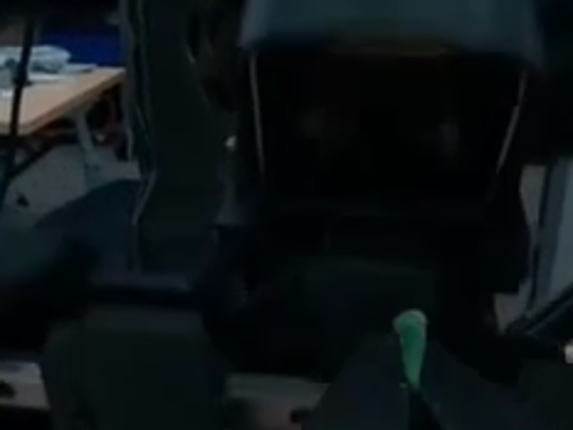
(1) What's the camera depth reading for the surface at (416,349)? (Unit: mm) A rough figure will do.
Solution: The depth is 98 mm.
(2) Judge whether the surface at (117,231) lies more than 3000 mm away from the camera. True or false?
Solution: false
(3) Can you tell if the surface at (418,67) is closer to the camera than the surface at (38,60)? True or false?
Solution: true
(4) How far does the surface at (104,315) lie from the point of view of this shot? (Unit: mm) A rough figure will do.
Solution: Roughly 144 mm from the viewpoint.
(5) Where along the depth axis is the surface at (174,394), counting from the camera? (Unit: mm) A rough figure will do.
Solution: Looks like 137 mm.
(6) need distance the surface at (416,349) to the surface at (38,60)
(Unit: mm) A rough figure will do.
Solution: It's about 2312 mm.
(7) How far is the surface at (337,270) from me, looking through this camera? (Unit: mm) A rough figure will do.
Solution: Approximately 154 mm.
(8) Can you estimate how far the surface at (418,67) is from the surface at (117,231)? (Unit: mm) A rough figure will do.
Solution: roughly 1736 mm
